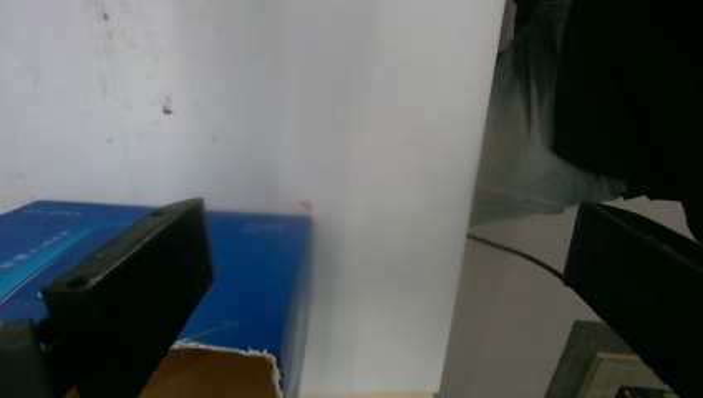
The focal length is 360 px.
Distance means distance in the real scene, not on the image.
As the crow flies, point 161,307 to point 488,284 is 112 cm.
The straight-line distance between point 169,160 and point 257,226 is 9 cm.
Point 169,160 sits 30 cm from the camera.
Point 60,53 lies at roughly 27 cm from the camera.
